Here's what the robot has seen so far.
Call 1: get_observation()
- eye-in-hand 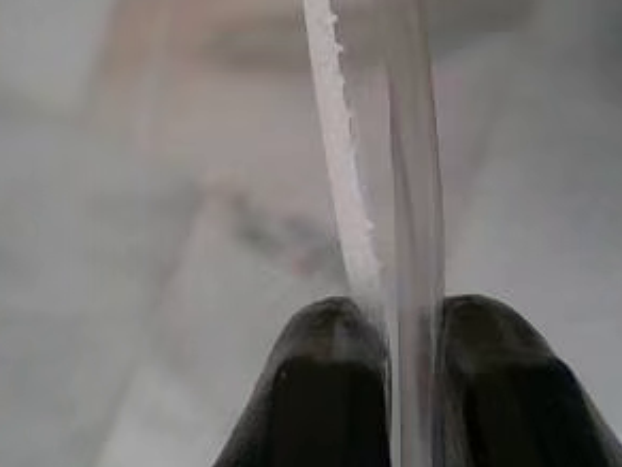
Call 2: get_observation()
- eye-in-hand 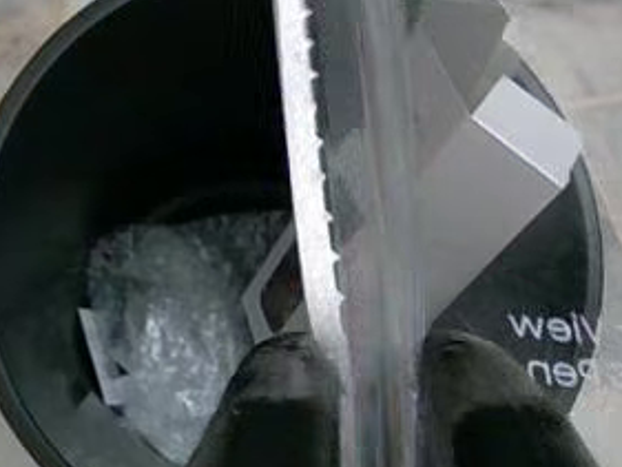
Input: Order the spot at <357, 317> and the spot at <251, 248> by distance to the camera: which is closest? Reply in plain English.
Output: Comparing the spot at <357, 317> and the spot at <251, 248>, the smaller distance from the camera belongs to the spot at <357, 317>.
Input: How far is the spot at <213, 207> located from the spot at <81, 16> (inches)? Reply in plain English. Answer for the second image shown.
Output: Taking depth into account, the spot at <213, 207> and the spot at <81, 16> are 9.6 inches apart.
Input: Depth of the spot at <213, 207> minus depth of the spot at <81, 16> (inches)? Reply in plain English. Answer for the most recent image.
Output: Measured from the camera, the spot at <213, 207> sits behind the spot at <81, 16> by 8.9 inches.
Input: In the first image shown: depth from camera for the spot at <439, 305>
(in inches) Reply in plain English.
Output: The range from the camera to the spot at <439, 305> is 3.9 inches.
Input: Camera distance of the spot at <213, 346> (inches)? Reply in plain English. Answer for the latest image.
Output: The spot at <213, 346> sits 24.3 inches from the camera.
